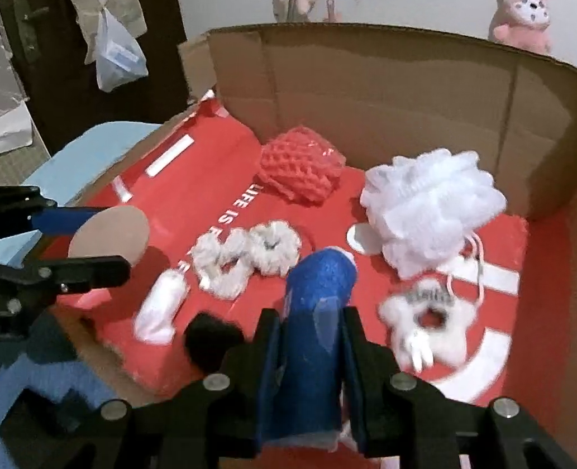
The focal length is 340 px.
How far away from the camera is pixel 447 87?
0.697 feet

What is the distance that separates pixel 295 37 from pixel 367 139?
108 mm

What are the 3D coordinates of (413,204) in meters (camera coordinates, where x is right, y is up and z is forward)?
(0.075, 0.018, 0.197)

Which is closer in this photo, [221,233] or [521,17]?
[221,233]

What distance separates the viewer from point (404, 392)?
7.2 centimetres

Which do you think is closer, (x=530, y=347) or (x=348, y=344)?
(x=348, y=344)

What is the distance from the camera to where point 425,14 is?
842 mm

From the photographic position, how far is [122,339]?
0.214 metres

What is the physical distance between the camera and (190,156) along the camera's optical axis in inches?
12.49

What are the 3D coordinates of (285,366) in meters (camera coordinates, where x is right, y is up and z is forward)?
(-0.001, -0.040, 0.099)

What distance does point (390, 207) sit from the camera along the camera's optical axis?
0.206 m

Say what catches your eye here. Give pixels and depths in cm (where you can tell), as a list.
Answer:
- red net ball (300, 170)
- white mesh pouf (428, 207)
- white star-shaped fluffy ring (428, 323)
- blue folded sponge cloth (314, 323): 10.6 cm
- black pom (208, 338): 18.1 cm
- tan puff (110, 235): 18.1 cm

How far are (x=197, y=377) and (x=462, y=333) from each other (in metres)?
0.161

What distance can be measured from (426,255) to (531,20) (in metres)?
0.903

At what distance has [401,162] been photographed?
23.2cm

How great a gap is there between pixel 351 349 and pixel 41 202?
20.5 cm

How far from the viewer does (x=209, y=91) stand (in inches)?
12.08

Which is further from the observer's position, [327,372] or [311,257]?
[311,257]
